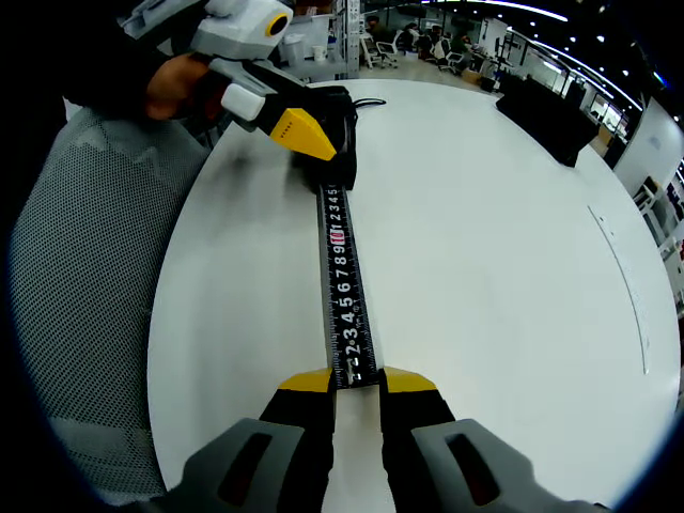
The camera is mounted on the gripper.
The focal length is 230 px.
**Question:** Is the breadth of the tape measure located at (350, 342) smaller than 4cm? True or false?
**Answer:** true

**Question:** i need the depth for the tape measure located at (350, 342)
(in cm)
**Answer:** 12.2cm

